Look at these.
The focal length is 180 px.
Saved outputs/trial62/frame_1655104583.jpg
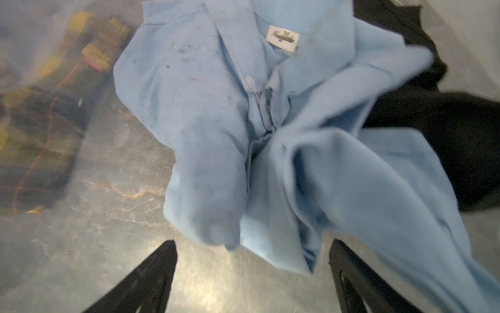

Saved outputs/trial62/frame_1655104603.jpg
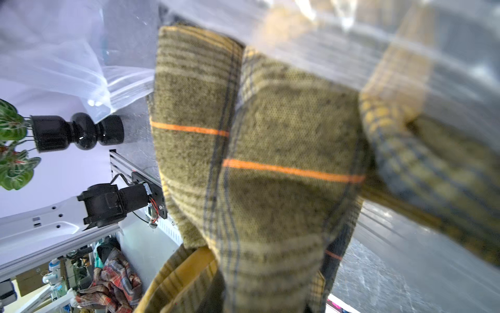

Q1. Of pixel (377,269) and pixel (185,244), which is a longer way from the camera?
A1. pixel (377,269)

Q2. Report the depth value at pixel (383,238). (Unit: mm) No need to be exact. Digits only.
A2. 179

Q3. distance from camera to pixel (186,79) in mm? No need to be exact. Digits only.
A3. 65

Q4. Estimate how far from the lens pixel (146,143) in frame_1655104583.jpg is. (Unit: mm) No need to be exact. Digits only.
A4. 246

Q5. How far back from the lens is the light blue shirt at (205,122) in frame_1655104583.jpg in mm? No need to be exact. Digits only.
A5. 132

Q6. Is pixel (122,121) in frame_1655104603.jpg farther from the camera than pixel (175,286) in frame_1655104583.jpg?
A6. Yes

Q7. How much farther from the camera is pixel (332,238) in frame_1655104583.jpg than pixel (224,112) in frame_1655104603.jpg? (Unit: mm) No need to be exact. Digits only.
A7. 121

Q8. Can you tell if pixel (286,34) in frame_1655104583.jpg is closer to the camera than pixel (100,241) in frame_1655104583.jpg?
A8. Yes

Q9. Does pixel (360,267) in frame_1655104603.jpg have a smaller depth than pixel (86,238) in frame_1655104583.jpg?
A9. Yes

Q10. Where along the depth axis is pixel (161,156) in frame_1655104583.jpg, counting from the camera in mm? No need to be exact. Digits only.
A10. 238

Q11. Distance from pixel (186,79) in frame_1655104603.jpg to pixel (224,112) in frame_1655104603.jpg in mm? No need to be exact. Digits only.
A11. 18

